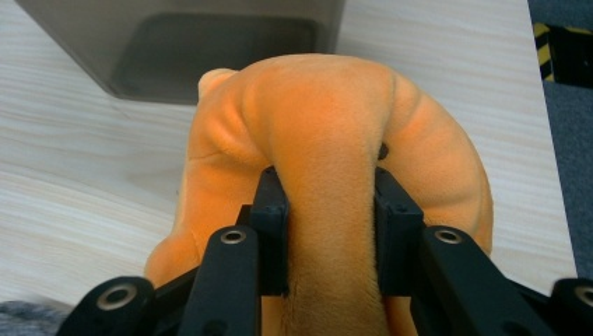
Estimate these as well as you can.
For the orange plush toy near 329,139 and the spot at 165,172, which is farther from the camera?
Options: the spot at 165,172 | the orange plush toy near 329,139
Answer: the spot at 165,172
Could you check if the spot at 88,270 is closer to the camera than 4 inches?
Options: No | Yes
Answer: No
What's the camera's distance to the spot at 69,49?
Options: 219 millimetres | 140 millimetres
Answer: 219 millimetres
